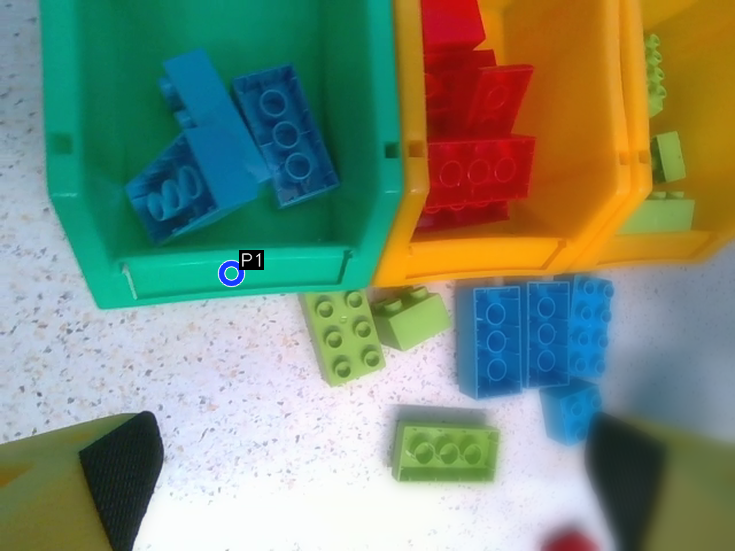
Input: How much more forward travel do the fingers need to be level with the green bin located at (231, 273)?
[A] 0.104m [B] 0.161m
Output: A
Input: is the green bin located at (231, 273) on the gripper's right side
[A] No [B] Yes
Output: A
